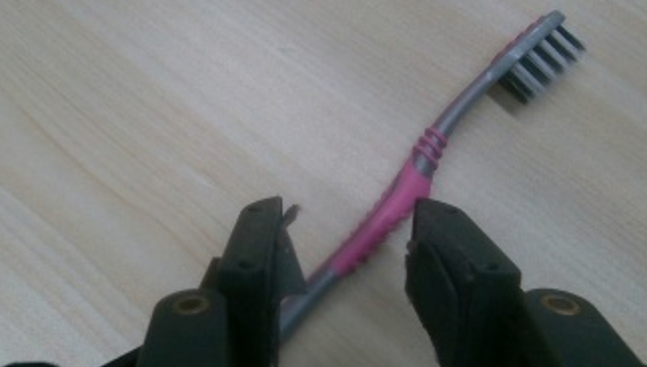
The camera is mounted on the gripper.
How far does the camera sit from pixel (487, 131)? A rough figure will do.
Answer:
14 cm
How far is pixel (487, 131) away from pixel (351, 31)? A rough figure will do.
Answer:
6 cm
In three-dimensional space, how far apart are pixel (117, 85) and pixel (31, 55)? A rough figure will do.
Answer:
3 cm
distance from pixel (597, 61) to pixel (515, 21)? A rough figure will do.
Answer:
3 cm
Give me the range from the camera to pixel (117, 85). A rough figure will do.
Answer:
15 cm
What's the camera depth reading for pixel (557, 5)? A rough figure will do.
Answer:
15 cm
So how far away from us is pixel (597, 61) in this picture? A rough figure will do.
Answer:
15 cm
